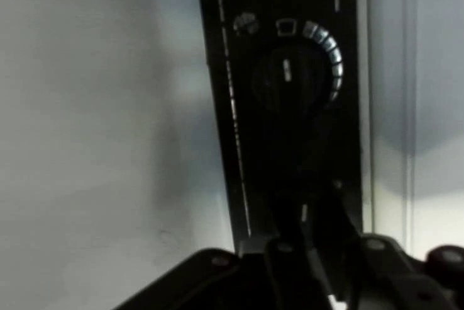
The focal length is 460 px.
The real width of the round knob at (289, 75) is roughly 2.4 centimetres.
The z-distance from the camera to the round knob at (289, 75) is 15.0 centimetres.
